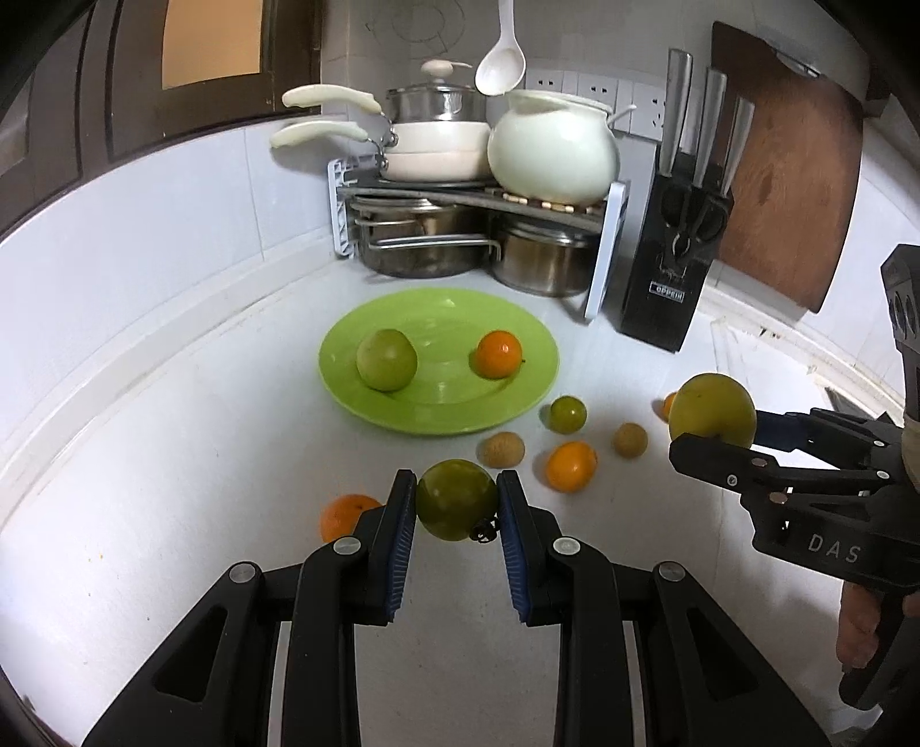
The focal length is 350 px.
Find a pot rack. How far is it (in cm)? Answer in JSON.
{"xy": [346, 172], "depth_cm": 43.9}
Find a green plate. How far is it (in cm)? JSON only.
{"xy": [445, 322], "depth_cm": 38.0}
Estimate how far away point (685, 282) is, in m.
0.321
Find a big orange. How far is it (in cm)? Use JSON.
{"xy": [340, 517], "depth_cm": 17.5}
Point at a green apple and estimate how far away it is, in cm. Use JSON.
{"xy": [710, 405], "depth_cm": 13.2}
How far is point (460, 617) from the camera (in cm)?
16.6
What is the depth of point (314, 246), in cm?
48.2
